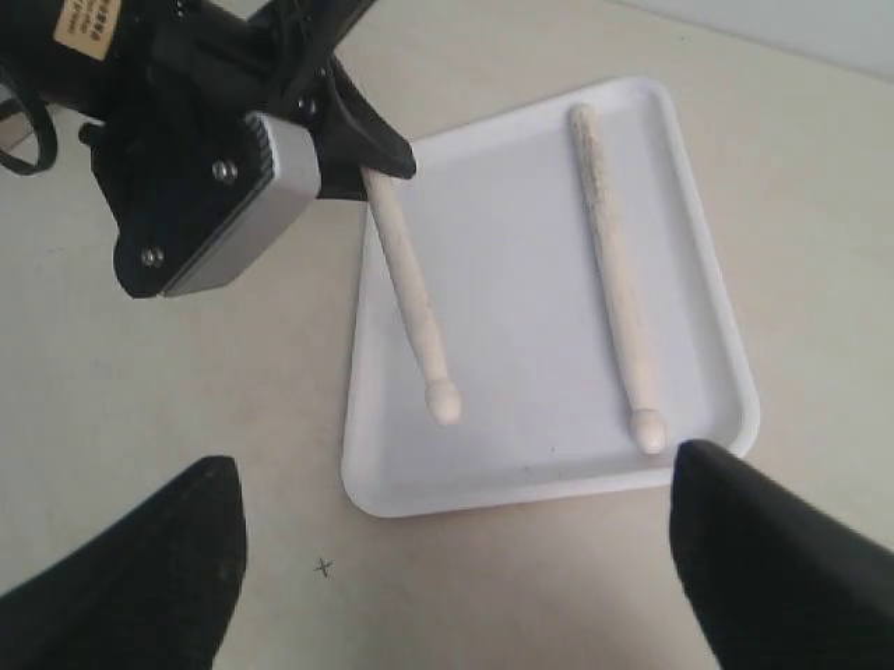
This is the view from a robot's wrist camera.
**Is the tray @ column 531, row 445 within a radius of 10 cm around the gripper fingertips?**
No.

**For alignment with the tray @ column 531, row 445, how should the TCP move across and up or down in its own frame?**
4.2 cm right; 10.5 cm down.

